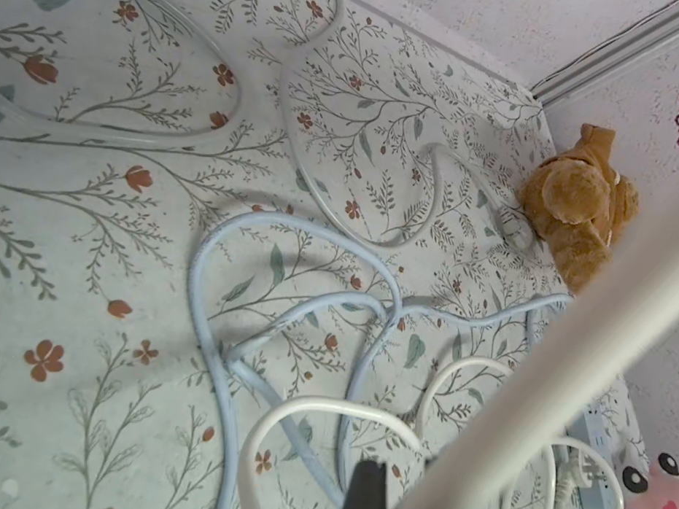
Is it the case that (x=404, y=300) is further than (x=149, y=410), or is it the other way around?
(x=404, y=300)

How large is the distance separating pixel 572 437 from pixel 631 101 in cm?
52.7

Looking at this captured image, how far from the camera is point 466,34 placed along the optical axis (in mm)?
643

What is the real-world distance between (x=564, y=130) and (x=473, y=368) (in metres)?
0.552

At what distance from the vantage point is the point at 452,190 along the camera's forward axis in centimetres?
50.3

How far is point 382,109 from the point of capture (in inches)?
18.45

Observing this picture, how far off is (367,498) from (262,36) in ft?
1.256

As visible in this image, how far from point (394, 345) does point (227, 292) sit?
5.51 inches

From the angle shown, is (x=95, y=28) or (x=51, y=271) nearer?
(x=51, y=271)

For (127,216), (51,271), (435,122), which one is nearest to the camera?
(51,271)

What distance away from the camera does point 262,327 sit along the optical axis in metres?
0.330

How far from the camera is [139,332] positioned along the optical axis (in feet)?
0.939

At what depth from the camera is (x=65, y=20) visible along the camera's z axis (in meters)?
0.306

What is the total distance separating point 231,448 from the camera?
29.8cm

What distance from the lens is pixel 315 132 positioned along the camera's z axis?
405 millimetres

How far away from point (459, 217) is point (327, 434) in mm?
253

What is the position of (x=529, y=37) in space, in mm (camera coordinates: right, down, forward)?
(286, -308, 681)

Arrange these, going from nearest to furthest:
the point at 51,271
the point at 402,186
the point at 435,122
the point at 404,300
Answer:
the point at 51,271
the point at 404,300
the point at 402,186
the point at 435,122

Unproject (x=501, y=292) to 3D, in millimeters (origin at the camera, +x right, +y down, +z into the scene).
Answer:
(173, 37, 505)

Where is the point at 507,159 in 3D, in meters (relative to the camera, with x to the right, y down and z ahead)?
(0.216, -0.115, 0.597)

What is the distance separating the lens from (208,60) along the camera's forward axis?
36.1cm

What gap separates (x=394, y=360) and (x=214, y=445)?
0.146 metres

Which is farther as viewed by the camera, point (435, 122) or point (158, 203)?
point (435, 122)
